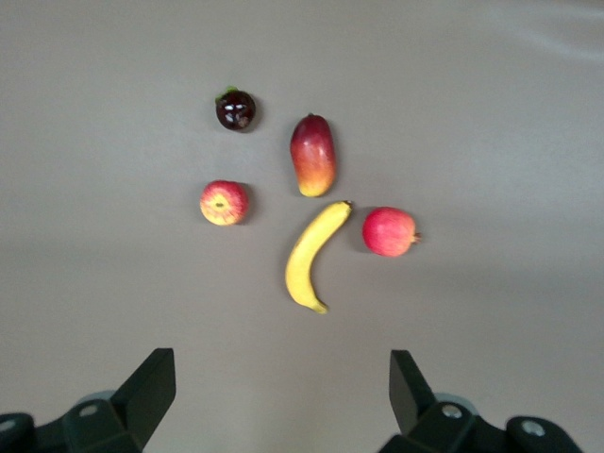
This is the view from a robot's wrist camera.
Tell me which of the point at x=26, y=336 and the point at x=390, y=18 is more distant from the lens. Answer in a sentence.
Between the point at x=390, y=18 and the point at x=26, y=336, the one that lies farther from the camera is the point at x=26, y=336.

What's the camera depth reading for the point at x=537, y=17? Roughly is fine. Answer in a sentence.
The scene depth at the point at x=537, y=17 is 540 mm.

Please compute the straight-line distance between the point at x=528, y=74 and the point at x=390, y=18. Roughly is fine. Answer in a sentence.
From the point at x=528, y=74 to the point at x=390, y=18 it is 226 mm.

